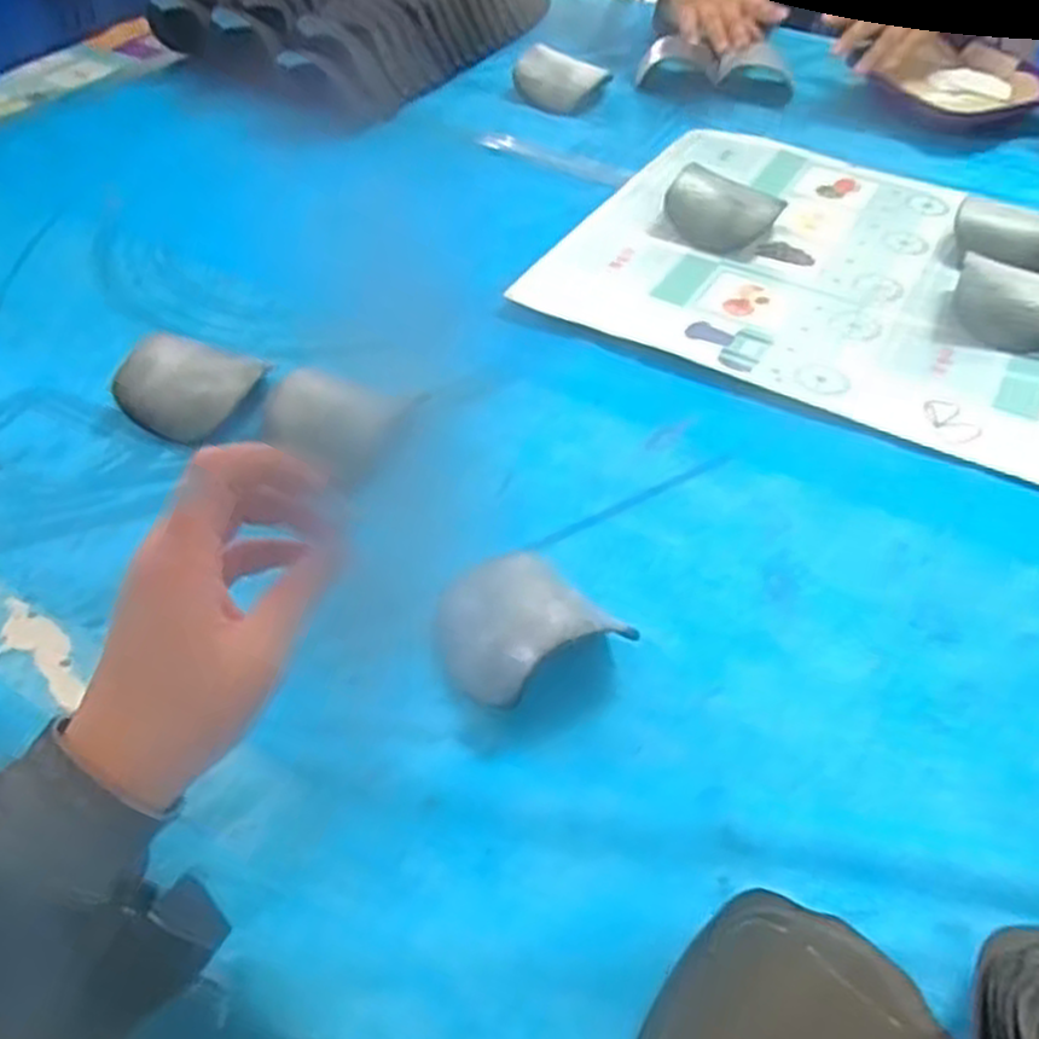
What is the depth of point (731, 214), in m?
0.772
